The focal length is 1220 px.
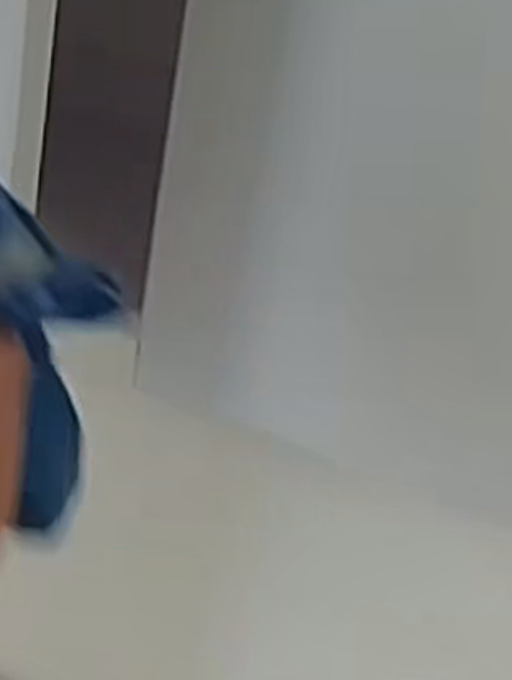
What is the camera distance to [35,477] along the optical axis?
41.6cm

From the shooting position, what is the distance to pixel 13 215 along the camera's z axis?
1.356ft

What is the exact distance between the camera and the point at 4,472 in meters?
0.407

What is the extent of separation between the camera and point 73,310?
419 mm

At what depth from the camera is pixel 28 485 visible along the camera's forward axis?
41.2 centimetres

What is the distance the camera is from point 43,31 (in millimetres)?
482

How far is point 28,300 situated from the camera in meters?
0.408
